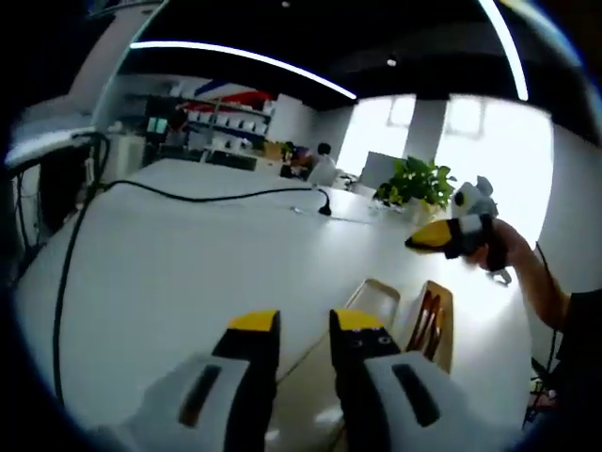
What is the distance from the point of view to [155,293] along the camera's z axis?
12.0cm

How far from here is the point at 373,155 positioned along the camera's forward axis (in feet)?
9.53

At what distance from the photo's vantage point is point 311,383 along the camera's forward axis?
9.7cm

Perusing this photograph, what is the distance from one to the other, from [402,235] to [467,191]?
0.38 metres

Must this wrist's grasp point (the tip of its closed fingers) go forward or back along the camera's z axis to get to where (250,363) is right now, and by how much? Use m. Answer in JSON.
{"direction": "back", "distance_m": 0.064}

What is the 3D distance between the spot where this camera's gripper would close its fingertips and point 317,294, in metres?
0.08

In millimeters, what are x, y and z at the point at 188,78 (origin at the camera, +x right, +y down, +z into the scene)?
(-2873, -3508, 3147)

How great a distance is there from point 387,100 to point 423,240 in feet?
13.30

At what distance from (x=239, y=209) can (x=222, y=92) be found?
500.7 centimetres

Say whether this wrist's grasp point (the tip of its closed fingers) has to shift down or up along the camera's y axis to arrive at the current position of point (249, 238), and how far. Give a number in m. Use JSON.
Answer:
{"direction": "up", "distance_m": 0.029}

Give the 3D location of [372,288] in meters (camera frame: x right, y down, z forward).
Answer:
(0.085, 0.084, 0.235)

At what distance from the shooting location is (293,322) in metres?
0.15

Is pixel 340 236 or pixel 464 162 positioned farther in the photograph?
pixel 464 162

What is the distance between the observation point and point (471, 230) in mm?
165

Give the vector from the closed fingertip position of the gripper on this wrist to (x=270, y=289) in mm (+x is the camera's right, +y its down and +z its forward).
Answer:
(-33, 14, 59)

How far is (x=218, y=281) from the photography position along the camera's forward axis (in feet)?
0.55

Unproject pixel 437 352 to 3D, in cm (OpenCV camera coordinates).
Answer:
(13.2, 13.0, 13.3)

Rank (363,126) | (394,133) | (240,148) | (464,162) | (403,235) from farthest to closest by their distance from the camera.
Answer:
(363,126) → (394,133) → (240,148) → (464,162) → (403,235)

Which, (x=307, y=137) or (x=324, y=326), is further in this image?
(x=307, y=137)

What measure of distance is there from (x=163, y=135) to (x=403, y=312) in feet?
13.05

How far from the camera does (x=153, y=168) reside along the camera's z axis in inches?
19.53

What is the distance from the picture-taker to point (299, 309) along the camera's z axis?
168 millimetres

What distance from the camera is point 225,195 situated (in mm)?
431

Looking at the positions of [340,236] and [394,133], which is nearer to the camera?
[340,236]

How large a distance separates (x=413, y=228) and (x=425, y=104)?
2833 mm

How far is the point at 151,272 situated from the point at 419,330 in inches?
10.92

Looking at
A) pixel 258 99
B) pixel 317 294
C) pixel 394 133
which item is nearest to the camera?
pixel 317 294
